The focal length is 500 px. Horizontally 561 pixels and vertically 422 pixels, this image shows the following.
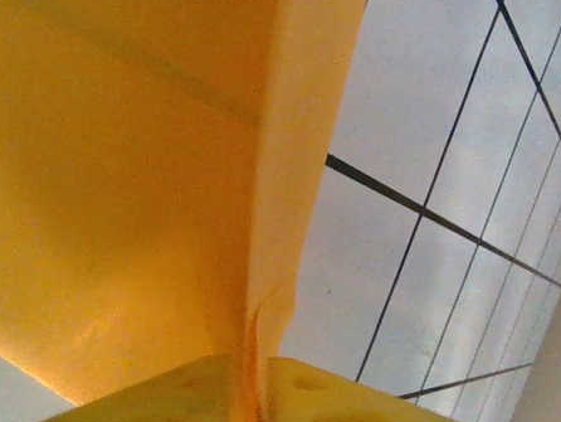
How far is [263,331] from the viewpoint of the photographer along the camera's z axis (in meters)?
0.164

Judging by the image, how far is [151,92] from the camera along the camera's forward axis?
100mm

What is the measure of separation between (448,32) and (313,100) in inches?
3.48

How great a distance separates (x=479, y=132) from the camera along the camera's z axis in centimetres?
25.8

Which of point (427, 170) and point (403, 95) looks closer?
point (403, 95)

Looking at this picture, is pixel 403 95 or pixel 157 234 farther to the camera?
pixel 403 95

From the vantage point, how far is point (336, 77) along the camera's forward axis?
149mm

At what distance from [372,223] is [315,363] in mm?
60

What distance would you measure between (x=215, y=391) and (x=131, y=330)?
0.048m

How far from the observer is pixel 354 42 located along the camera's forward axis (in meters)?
0.151

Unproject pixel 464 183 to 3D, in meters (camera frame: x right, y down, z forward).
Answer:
(0.094, -0.014, 0.264)

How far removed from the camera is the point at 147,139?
4.03 inches

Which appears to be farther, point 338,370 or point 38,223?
point 338,370

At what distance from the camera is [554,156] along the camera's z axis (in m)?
0.394

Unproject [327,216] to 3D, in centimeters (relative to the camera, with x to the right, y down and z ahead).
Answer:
(1.6, 0.2, 17.2)

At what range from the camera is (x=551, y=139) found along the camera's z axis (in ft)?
1.228

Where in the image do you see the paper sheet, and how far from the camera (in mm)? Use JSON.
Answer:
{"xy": [130, 145], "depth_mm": 100}

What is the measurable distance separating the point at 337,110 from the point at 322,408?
0.104 m
